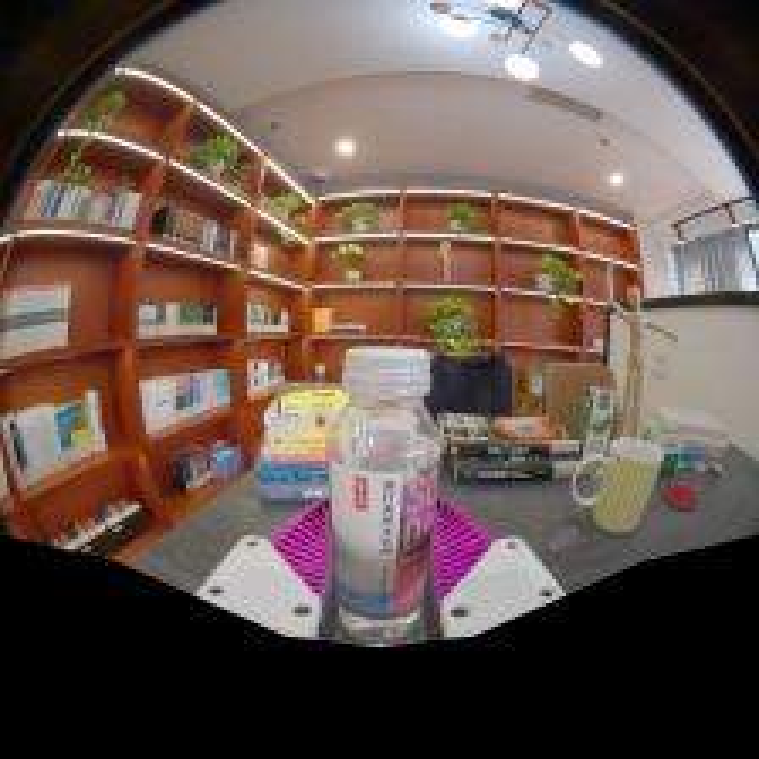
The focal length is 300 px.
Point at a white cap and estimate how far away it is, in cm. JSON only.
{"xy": [367, 374], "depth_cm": 10.1}
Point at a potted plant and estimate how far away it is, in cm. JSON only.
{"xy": [455, 326], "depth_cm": 227.6}
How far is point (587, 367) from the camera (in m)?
0.980
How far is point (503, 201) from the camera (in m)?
2.145
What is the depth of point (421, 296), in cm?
249.0
